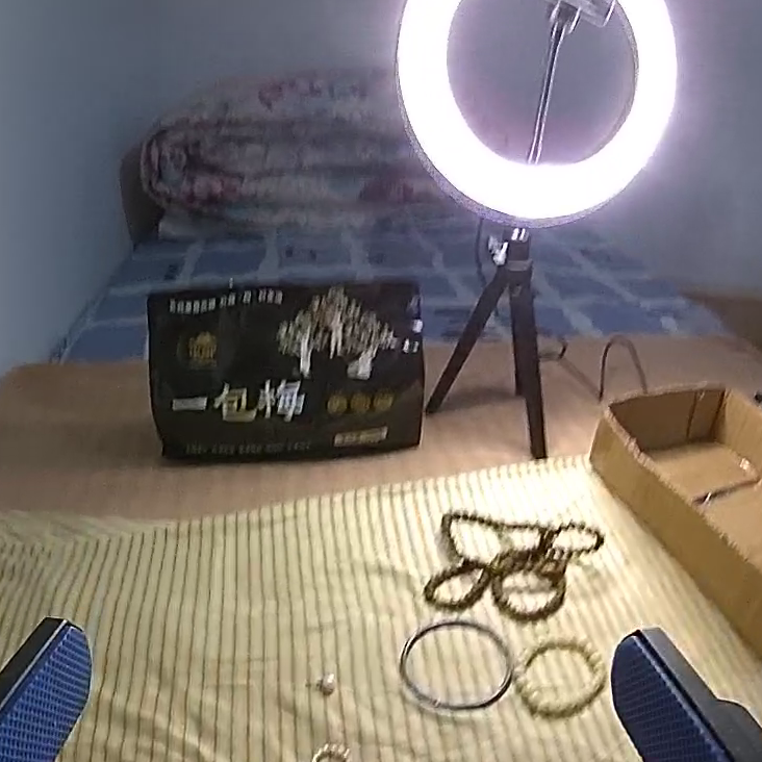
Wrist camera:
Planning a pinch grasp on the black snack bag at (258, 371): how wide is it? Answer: Around 14.8 cm
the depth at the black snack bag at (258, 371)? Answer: Around 53.5 cm
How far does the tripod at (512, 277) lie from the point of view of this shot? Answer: Around 53.1 cm
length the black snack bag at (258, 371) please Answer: Around 23.3 cm
